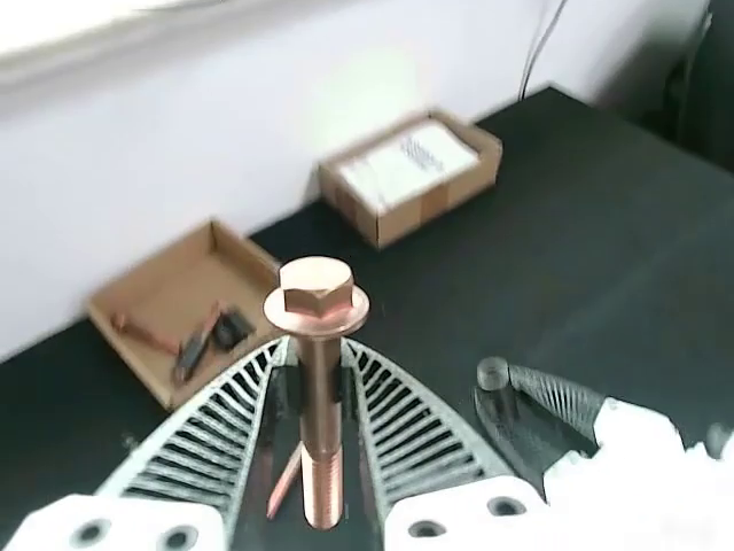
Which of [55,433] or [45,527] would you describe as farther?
[55,433]

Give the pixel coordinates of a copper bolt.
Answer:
[315,426]

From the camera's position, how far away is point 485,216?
624mm

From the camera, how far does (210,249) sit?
1.789 feet

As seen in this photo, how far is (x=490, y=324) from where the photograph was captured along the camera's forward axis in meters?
0.520

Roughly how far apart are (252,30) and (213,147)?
4.53 inches

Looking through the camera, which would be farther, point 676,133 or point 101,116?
point 676,133

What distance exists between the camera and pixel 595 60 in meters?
0.849

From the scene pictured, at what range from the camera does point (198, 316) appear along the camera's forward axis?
19.59 inches

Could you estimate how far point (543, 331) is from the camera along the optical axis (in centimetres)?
51.9

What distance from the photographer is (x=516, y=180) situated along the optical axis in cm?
67.5

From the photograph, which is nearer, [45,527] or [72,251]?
[45,527]

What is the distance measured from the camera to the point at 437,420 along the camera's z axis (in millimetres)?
96

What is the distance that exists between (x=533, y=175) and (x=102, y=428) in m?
0.569

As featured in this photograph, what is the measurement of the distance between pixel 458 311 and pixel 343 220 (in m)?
0.172

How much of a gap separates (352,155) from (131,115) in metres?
0.261

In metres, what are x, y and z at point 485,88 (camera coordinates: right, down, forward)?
(0.179, -0.242, 0.714)

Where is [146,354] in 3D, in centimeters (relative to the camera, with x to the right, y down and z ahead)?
(-18.5, 7.8, 46.5)
